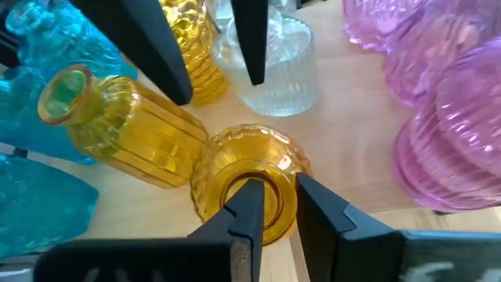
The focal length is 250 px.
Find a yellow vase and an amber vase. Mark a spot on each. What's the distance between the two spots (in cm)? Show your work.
Yellow vase: at (129, 128), depth ≈ 15.3 cm
Amber vase: at (192, 23), depth ≈ 17.8 cm
Offset across the image ≈ 8.1 cm
Depth offset = 17.8 - 15.3 = 2.5 cm
Distance = √(offset across the image² + depth offset²) = √(8.1² + 2.5²) = 8.5 cm
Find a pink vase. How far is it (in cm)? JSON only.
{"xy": [449, 24], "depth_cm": 12.7}
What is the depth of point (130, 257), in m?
0.04
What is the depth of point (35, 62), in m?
0.20
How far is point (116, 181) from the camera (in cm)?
24.6
